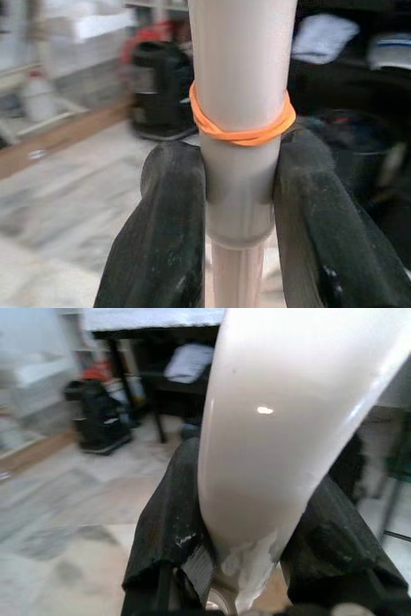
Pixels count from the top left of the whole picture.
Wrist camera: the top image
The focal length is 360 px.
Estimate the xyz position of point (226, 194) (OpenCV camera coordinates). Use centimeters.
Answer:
(0.5, 1.0, 9.3)

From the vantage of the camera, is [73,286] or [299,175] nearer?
[299,175]

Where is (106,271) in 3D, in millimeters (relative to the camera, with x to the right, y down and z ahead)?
(-18, 21, 68)

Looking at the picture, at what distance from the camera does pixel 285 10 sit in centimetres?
6.6

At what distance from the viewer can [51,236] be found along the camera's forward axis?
114.1cm

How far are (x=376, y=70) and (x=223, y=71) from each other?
112.2 cm

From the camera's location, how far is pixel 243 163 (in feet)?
0.276

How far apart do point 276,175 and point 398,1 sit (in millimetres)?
1179

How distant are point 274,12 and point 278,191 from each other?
42mm

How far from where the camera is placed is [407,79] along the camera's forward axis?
101.6 centimetres

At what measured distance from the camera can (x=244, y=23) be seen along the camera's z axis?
6.5cm

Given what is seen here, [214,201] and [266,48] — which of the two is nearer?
[266,48]

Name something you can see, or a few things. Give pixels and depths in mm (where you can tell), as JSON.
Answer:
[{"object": "beige broom handle", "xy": [239, 82], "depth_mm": 72}, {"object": "orange rubber band", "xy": [243, 137]}]

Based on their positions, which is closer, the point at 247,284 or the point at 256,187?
the point at 256,187

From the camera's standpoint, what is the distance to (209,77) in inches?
2.92

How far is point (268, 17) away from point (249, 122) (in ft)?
0.072

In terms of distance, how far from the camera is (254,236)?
10.6cm

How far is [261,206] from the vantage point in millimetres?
97
